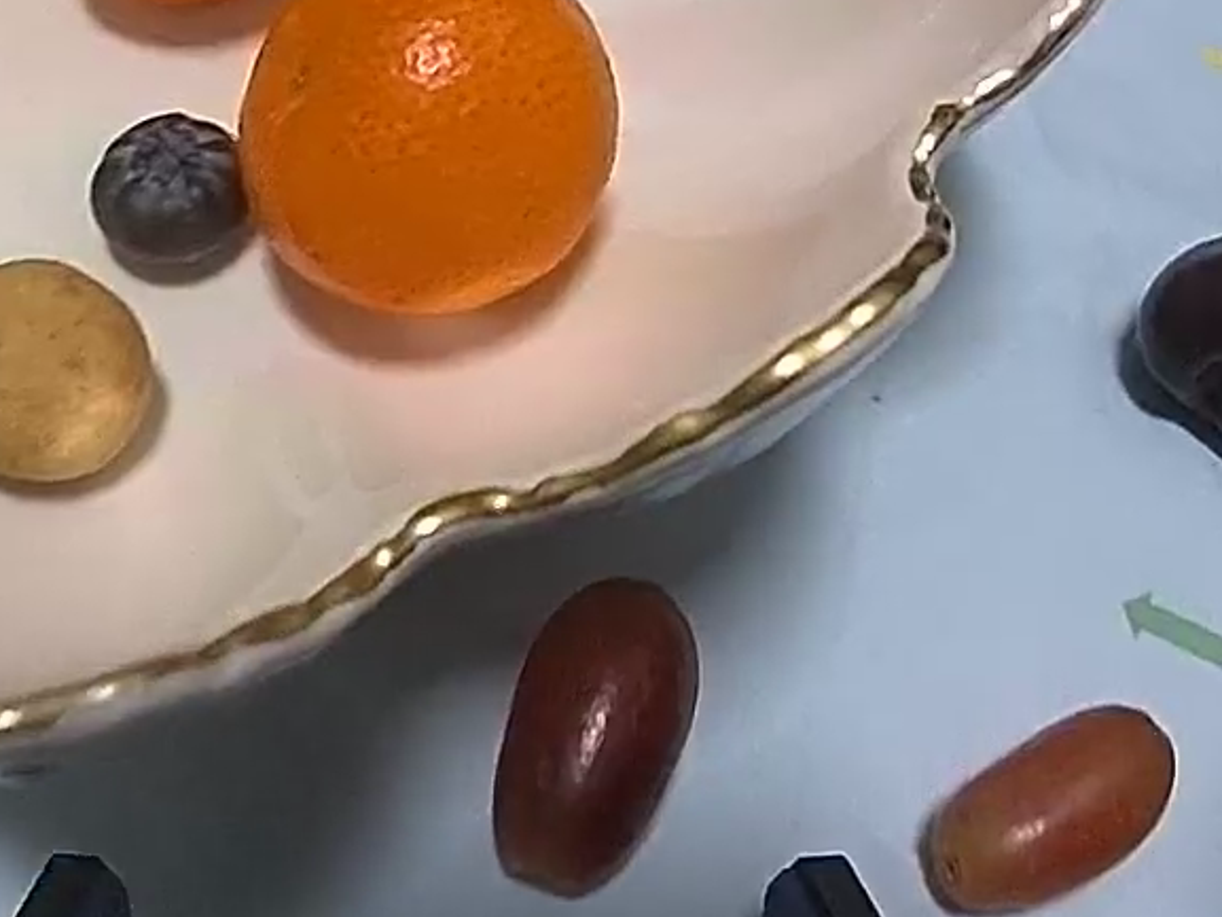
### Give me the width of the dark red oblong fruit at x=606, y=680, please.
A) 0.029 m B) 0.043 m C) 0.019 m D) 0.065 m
C)

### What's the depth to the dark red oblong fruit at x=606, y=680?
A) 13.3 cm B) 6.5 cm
A)

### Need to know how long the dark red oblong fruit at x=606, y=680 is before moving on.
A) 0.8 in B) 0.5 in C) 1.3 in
C)

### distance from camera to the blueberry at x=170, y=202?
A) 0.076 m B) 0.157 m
B)

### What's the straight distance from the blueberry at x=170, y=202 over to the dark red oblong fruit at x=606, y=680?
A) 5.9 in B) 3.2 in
B)

